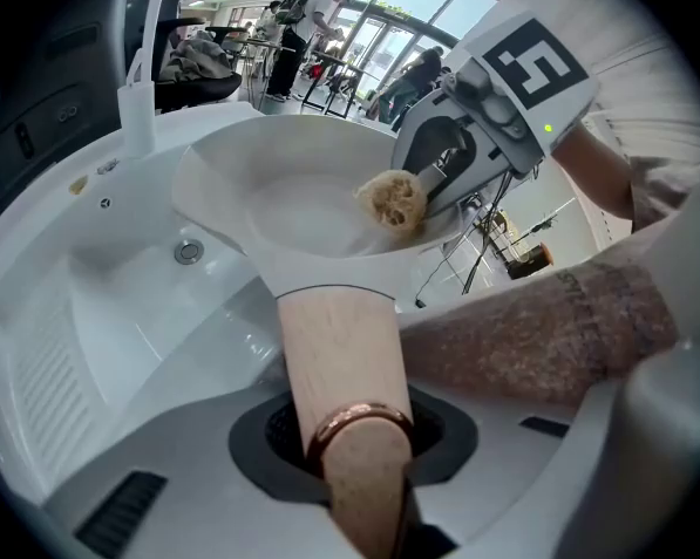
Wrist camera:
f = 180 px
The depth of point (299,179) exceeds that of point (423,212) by 92 millimetres.
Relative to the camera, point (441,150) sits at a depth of 143 millimetres.
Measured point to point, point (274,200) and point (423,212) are 189 millimetres apart.
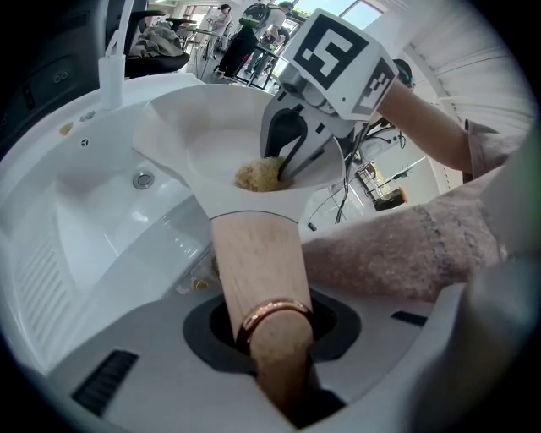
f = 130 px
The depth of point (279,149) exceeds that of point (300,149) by 44 millimetres.
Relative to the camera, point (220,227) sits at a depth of 70 millimetres.
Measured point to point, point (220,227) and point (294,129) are 167 millimetres apart.
